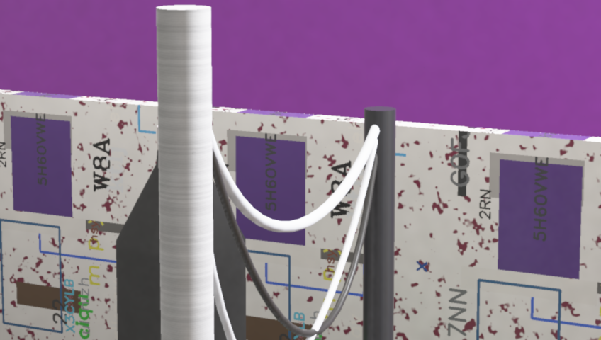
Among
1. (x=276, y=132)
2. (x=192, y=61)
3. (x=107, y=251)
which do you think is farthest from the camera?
(x=107, y=251)

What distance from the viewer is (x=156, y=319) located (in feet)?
3.642

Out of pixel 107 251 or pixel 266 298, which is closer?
pixel 266 298

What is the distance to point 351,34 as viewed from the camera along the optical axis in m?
4.788

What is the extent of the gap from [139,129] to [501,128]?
3.166 meters

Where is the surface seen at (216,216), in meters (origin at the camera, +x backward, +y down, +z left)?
(-1.119, 0.031, 0.056)

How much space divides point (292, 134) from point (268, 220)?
44.1 cm

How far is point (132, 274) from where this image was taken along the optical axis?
3.656ft

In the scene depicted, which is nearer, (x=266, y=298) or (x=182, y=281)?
(x=182, y=281)

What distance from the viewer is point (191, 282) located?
0.814 m

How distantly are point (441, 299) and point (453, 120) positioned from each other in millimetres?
3322

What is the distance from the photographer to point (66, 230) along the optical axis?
1474 mm

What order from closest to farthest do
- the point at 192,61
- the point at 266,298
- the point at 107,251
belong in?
the point at 192,61 < the point at 266,298 < the point at 107,251

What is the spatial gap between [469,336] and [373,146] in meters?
0.289

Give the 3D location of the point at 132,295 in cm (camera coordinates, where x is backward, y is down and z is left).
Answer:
(-111.7, 8.3, 11.2)

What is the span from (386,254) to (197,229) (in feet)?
0.974

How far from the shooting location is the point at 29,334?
151.3cm

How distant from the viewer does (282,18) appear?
494.0 centimetres

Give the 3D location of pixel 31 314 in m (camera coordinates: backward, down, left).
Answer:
(-1.508, 0.129, 0.241)

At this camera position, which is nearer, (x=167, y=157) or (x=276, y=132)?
(x=167, y=157)

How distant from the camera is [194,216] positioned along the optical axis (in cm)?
80.9

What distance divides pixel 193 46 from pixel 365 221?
298 millimetres

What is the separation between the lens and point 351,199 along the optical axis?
133.1 centimetres
